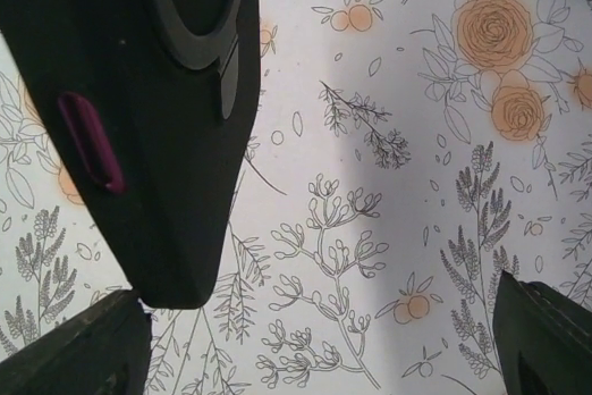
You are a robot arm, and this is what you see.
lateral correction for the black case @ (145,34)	Left.
